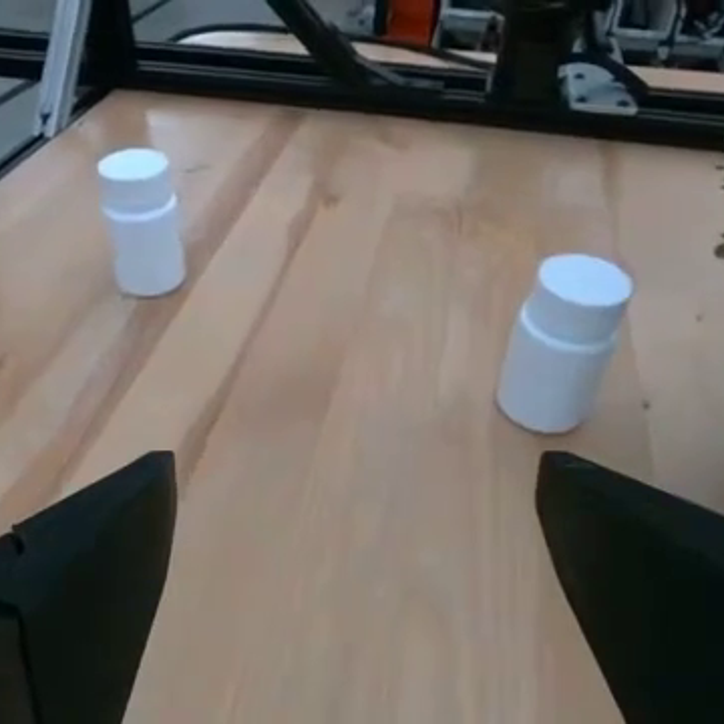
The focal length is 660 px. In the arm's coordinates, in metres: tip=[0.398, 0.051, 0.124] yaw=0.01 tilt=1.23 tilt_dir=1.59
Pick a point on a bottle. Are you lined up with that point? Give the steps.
Bottle: pixel (564, 344)
Where the gripper would land if it went straight down: below the image
Gap right in the image ≈ 0.094 m
Gap up in the image ≈ 0.130 m
Image right, in the arm's axes = (cos(yaw), sin(yaw)) = (cos(0.01), sin(0.01)) = (1.000, 0.010)
Image up, in the arm's axes = (-sin(yaw), cos(yaw)) = (-0.010, 1.000)
Move = gap right × image right + gap up × image up = 0.094 × (1.000, 0.010) + 0.130 × (-0.010, 1.000) = (0.093, 0.131) m
New position = tip + move = (0.398, 0.051) + (0.093, 0.131) = (0.491, 0.182) m
Distance to move = √(0.093² + 0.131²) = 0.161 m
Lined up (within 0.02 m)? 0.161 ≥ 0.02, so no
